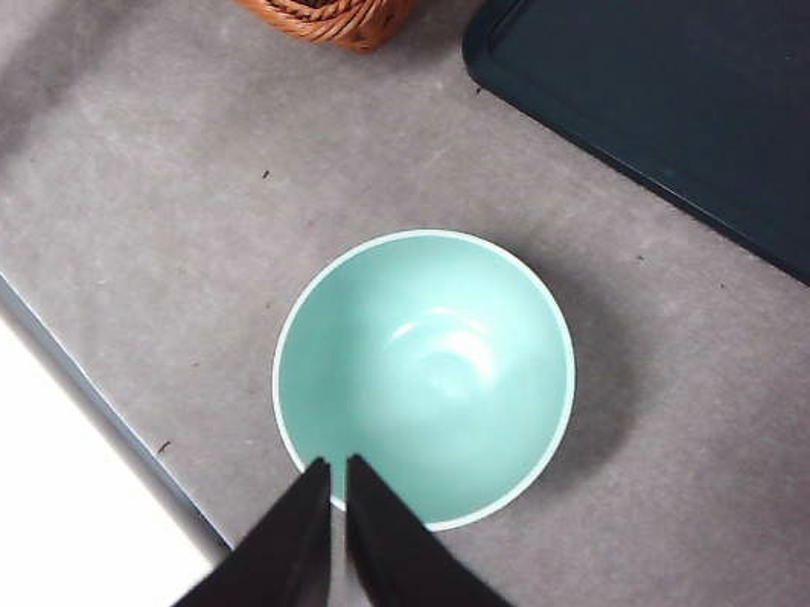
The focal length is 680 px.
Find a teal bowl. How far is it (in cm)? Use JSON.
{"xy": [422, 379], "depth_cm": 31.4}
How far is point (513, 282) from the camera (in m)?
0.263
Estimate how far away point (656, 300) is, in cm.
29.9
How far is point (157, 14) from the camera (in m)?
0.441
